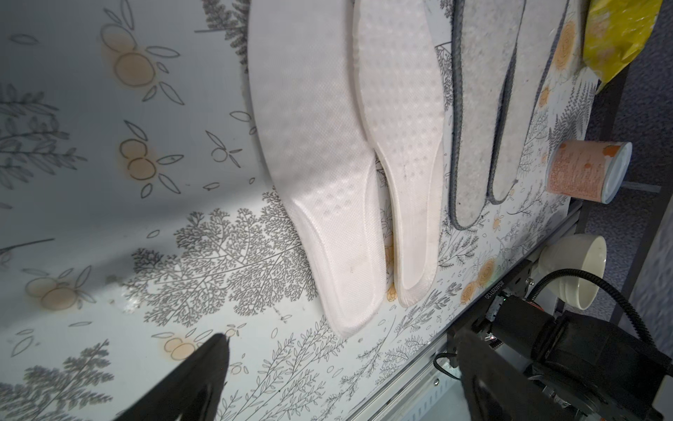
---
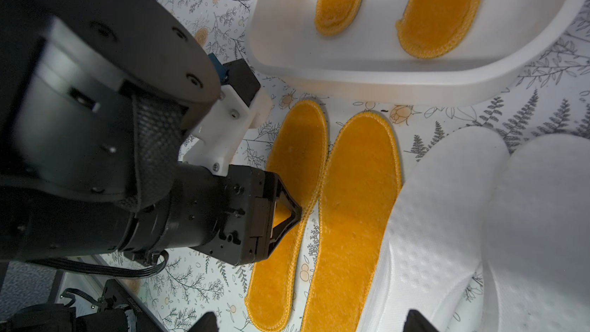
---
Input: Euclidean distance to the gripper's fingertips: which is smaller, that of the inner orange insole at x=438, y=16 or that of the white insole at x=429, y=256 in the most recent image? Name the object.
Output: the white insole
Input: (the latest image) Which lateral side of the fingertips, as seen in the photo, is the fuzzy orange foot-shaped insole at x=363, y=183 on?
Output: right
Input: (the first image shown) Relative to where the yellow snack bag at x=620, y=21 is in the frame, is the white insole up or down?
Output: down
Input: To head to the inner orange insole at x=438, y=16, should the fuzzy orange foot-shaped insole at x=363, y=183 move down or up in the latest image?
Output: up
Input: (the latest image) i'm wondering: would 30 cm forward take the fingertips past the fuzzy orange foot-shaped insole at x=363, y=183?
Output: yep
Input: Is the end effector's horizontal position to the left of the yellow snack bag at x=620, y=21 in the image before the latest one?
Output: yep
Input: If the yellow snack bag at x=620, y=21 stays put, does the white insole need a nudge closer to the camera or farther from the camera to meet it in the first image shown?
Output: farther
